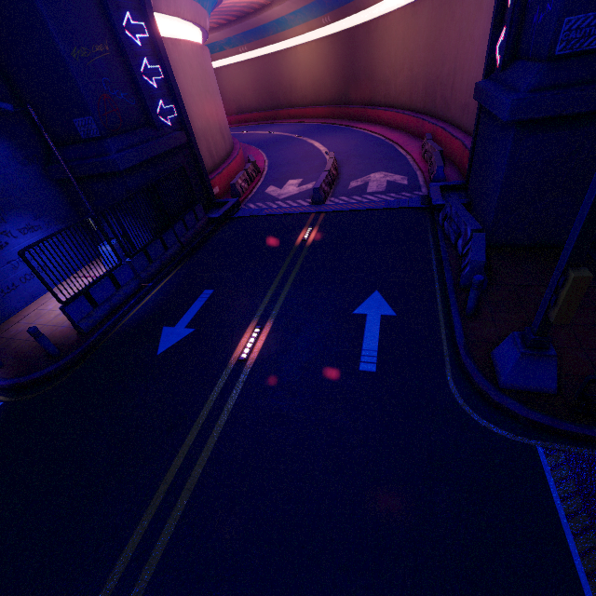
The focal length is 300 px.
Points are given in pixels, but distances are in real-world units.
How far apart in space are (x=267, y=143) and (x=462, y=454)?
32.1m

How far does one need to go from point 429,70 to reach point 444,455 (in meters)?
23.7

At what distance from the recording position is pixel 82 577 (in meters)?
4.50

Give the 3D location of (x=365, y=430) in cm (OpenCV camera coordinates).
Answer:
(125, 246, 554)

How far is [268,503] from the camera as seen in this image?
4863 mm

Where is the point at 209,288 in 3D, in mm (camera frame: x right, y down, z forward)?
(-3106, -341, 10406)

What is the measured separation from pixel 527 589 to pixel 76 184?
15.1 meters

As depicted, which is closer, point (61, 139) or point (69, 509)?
point (69, 509)

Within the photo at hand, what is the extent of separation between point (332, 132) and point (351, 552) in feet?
106

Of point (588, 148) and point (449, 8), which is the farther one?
point (449, 8)

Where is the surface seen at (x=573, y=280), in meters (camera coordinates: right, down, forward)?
(3.77, -0.24, 4.08)

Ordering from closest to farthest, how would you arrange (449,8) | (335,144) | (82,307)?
1. (82,307)
2. (449,8)
3. (335,144)

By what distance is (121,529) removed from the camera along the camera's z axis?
16.2 feet

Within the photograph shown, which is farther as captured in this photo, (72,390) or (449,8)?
(449,8)

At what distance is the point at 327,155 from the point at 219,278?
16132 millimetres

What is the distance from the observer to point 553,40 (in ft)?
21.2

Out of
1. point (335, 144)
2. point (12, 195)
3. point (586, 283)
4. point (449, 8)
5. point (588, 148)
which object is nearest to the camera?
point (586, 283)

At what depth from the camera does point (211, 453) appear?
5.70 m

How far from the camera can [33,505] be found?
5.48m

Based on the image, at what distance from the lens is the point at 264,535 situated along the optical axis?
4.54 meters

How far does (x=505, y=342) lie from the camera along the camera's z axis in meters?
5.68

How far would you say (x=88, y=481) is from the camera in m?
5.66

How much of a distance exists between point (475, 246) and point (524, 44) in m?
5.51
